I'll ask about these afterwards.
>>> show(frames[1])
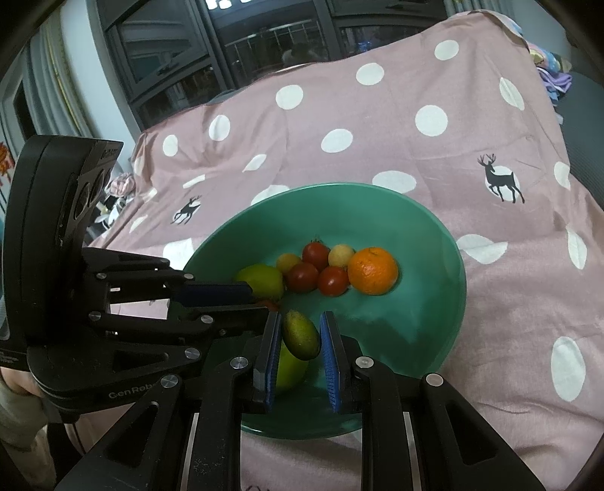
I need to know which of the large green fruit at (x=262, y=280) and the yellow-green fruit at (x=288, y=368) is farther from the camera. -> The large green fruit is the farther one.
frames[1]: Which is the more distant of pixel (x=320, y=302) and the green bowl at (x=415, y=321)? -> That would be pixel (x=320, y=302).
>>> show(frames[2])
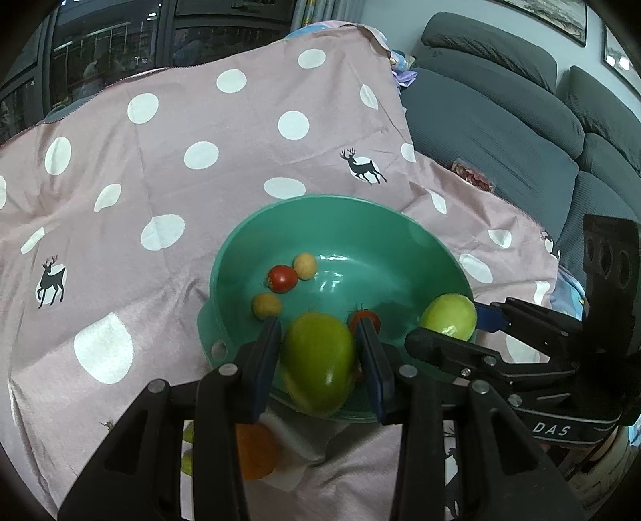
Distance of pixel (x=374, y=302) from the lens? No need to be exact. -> About 26 cm from the camera.
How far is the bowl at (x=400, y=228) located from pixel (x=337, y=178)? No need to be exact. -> My estimate is 25 cm.
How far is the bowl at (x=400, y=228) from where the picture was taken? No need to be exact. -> Looks like 25 cm.
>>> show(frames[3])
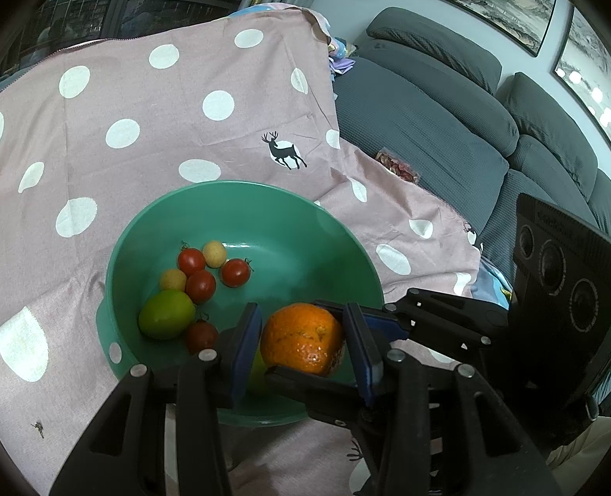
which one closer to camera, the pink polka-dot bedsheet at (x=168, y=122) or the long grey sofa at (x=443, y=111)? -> the pink polka-dot bedsheet
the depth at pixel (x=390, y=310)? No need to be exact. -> Depth: 13 cm.
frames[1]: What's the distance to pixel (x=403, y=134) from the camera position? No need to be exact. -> About 38 cm from the camera.
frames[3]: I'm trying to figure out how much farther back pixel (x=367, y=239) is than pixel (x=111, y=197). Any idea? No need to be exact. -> I'd say 16 cm.
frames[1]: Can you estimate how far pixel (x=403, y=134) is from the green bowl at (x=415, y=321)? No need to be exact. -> Close to 38 cm.
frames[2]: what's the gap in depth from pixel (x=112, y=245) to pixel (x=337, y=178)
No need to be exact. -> About 21 cm further away.
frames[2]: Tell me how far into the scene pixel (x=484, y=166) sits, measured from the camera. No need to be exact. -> I'd estimate 50 cm.
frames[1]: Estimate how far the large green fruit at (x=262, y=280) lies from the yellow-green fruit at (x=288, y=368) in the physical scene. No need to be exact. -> Looks like 9 cm.
